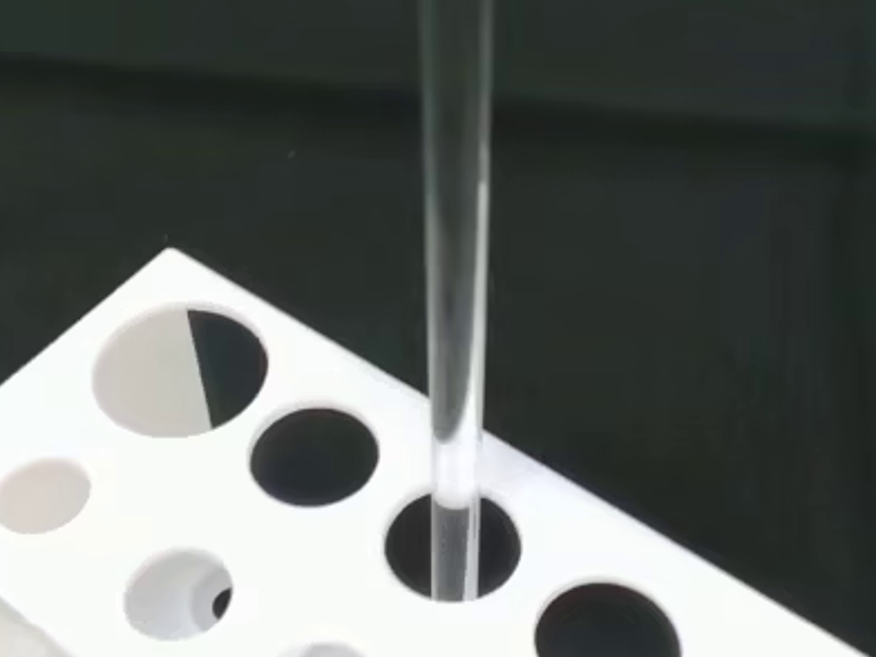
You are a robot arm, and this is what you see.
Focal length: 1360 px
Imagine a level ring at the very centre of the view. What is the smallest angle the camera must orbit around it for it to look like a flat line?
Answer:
50°
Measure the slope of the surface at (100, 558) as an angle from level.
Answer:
1°
